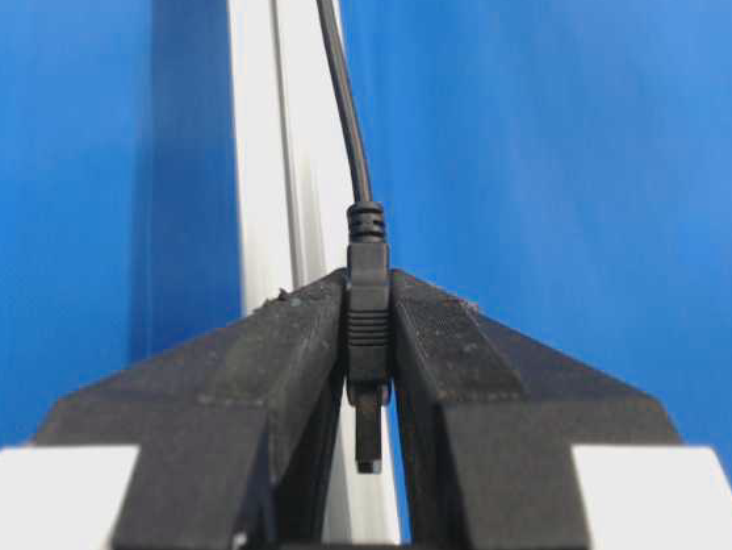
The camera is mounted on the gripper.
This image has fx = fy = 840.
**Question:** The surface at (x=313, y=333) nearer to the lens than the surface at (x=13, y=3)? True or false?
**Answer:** true

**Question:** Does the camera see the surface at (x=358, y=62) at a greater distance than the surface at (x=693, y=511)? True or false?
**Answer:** true

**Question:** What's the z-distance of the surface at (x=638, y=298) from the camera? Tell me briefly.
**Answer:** 23.3 centimetres from the camera.

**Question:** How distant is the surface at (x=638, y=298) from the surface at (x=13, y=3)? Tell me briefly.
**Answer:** Around 20.0 centimetres, point to point.

